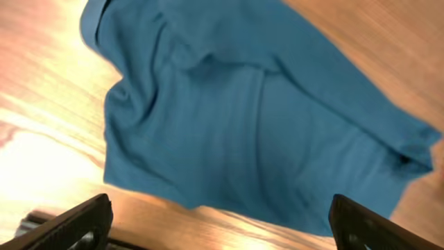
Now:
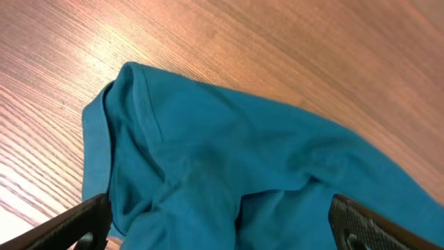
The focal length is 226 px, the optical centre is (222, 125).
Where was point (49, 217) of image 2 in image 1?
[89, 145]
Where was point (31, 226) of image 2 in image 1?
[79, 152]
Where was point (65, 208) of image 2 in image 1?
[99, 138]
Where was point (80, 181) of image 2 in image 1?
[105, 117]
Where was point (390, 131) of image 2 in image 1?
[360, 50]
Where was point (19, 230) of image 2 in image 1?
[72, 156]
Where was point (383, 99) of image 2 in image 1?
[354, 20]
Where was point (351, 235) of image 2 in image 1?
on the gripper
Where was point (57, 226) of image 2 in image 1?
on the gripper
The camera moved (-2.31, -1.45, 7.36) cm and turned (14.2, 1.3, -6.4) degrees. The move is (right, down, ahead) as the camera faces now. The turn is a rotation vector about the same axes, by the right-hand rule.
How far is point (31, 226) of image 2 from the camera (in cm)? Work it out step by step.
In image 1: (79, 152)
Lens distortion: small
Without the rotation = (79, 152) rotated by (-14.2, -1.3, 6.4) degrees = (58, 194)
Shift in y = 194 − 226 = -32 px
Pixels from centre = 194 − 125 = 69 px
Depth = (focal length × move down − pixels from centre × move ahead) / shift = (226 × (-1.45) − 69 × 7.36) / (-32) = (-327.7 − 507.84) / (-32) = -835.54 / (-32) = 26.1 cm
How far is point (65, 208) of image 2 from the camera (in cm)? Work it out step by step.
In image 1: (99, 138)
Lens distortion: small
Without the rotation = (99, 138) rotated by (-14.2, -1.3, 6.4) degrees = (83, 181)
Shift in y = 181 − 208 = -27 px
Pixels from centre = 181 − 125 = 56 px
Depth = (focal length × move down − pixels from centre × move ahead) / shift = (226 × (-1.45) − 56 × 7.36) / (-27) = (-327.7 − 412.16) / (-27) = -739.86 / (-27) = 27.4 cm
